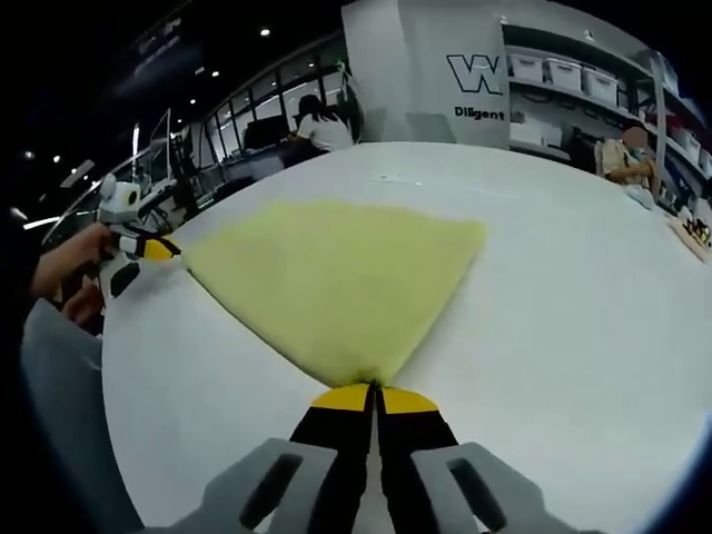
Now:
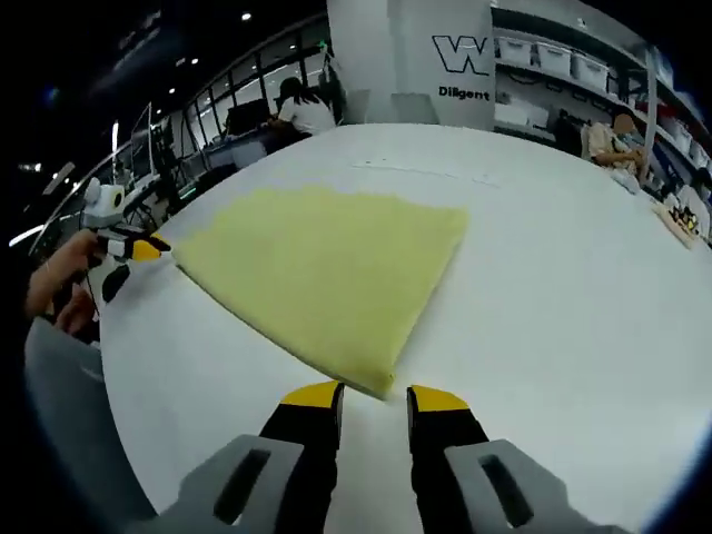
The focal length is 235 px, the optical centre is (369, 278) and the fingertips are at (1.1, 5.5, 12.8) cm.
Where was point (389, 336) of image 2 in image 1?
[395, 346]
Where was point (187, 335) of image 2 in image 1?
[190, 337]
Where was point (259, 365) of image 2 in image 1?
[259, 371]
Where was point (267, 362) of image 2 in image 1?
[267, 368]
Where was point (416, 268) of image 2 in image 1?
[428, 279]
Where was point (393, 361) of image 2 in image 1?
[395, 371]
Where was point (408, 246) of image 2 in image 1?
[421, 257]
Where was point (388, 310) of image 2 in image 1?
[396, 319]
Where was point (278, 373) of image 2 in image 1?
[279, 380]
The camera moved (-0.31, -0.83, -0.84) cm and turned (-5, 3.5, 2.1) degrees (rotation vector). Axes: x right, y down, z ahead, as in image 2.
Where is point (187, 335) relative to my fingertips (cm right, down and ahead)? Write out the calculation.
Match in image 1: (190, 337)
Lens distortion: too large to triangulate
Depth ≈ 17.6 cm
Right of the camera ≈ -18.0 cm
Down from the camera ≈ 5.6 cm
From the fingertips = (right, down, depth) - fingertips = (-18.0, 5.6, 17.6) - (1.1, 5.5, 12.8) = (-19.1, 0.1, 4.8) cm
Between the fingers? no
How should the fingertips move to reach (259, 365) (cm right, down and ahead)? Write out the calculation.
Match in image 1: (259, 371)
Lens distortion: large, but it has little effect on this depth
Without the rotation = (259, 371) rotated by (5, -3.5, -2.1) degrees = (248, 355)
Parallax in x = 248 - 259 = -11 px
Pixels from centre = 248 - 369 = -121 px
Depth = (focal length * move right - pixels from centre * move ahead) / parallax = (235 * (-0.31) - (-121) * (-0.84)) / (-11) = (-72.85 - 101.64) / (-11) = -174.49 / (-11) = 15.9 cm
Right of the camera ≈ -8.5 cm
Down from the camera ≈ 6.7 cm
From the fingertips = (right, down, depth) - fingertips = (-8.5, 6.7, 15.9) - (1.1, 5.5, 12.8) = (-9.6, 1.2, 3.1) cm
Between the fingers? no
